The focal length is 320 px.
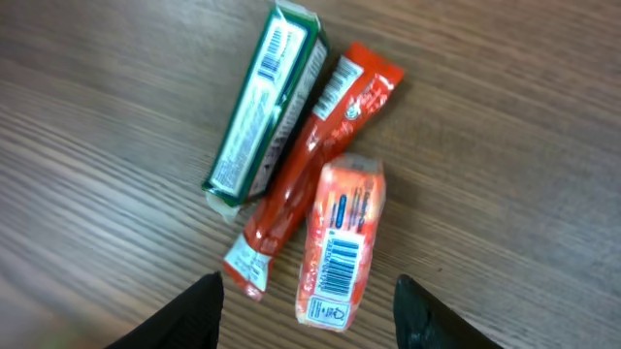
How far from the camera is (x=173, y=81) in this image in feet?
0.62

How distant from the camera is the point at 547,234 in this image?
6.55 inches

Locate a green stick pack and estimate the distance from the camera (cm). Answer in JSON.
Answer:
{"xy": [267, 107], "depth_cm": 14.6}

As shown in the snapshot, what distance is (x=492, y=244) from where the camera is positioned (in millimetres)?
173

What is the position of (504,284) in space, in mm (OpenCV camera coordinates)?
(110, 62, 175)

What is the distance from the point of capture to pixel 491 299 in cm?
17.8

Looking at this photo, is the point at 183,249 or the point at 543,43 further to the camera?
the point at 183,249

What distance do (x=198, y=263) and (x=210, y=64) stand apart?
0.418 ft

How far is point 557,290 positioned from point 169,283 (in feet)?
0.78

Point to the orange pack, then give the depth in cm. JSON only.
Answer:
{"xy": [339, 241], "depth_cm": 13.3}

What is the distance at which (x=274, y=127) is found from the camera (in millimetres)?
149

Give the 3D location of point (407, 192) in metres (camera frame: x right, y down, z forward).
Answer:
(0.056, 0.011, 0.176)

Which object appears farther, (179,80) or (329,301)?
(179,80)

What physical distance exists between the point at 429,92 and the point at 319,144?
64 mm

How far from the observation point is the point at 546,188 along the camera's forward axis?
0.16 m

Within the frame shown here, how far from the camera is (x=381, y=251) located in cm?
18.5

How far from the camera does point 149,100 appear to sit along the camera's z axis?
194mm

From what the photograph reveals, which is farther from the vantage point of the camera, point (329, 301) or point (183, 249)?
point (183, 249)

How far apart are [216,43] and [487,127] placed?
0.15 metres

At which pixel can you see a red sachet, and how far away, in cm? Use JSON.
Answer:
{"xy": [310, 166], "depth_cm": 16.9}
